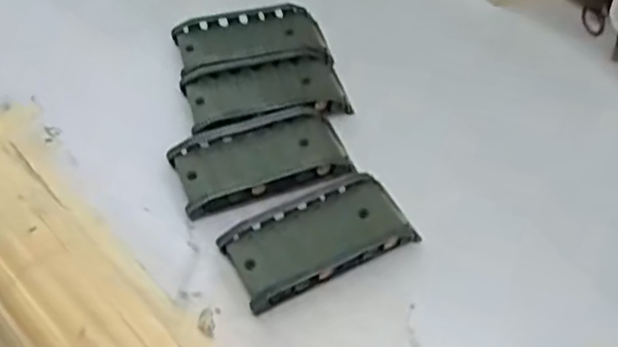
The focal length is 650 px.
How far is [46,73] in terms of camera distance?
0.411 metres

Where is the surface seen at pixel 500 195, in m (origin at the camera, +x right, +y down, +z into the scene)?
(0.138, 0.016, 0.480)

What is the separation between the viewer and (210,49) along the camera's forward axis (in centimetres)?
40.6

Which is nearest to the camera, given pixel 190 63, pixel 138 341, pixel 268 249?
pixel 138 341

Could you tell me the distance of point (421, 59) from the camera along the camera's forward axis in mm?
492

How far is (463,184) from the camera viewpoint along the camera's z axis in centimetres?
48.5

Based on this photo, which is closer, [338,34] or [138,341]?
[138,341]

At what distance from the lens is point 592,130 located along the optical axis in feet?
1.530

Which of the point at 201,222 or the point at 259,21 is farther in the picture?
the point at 259,21

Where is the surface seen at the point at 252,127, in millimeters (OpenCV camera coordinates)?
(-32, -26, 369)

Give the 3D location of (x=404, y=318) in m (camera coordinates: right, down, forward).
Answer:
(0.046, 0.071, 0.323)

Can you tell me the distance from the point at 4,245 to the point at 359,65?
0.280 m

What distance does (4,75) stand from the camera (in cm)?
39.7

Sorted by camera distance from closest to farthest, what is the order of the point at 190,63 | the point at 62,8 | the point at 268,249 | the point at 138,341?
the point at 138,341, the point at 268,249, the point at 190,63, the point at 62,8

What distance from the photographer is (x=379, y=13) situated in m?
0.494

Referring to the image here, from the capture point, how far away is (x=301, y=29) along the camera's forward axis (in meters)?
0.426

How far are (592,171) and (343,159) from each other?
0.201 m

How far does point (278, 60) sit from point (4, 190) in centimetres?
17.5

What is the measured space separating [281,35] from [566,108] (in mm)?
212

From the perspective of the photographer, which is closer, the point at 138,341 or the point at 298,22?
the point at 138,341

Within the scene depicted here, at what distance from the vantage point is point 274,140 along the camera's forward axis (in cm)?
36.8

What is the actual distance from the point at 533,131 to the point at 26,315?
357 millimetres

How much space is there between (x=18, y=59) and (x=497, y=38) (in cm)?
33.7
